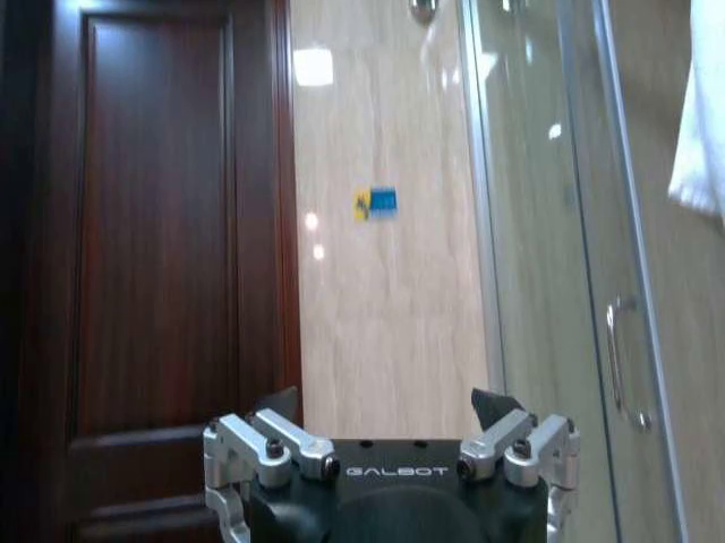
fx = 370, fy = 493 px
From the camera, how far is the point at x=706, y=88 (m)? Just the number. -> 0.448
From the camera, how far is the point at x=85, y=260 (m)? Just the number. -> 1.036
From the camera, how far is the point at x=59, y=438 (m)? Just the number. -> 0.972
